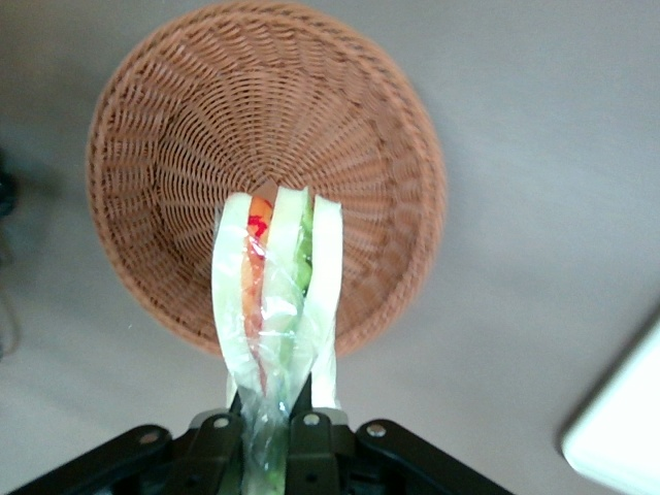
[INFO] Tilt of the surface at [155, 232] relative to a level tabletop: 54 degrees
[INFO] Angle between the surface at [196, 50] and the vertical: 27 degrees
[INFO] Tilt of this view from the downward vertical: 18 degrees
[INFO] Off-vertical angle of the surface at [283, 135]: 88 degrees
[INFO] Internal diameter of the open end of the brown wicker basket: 27 cm
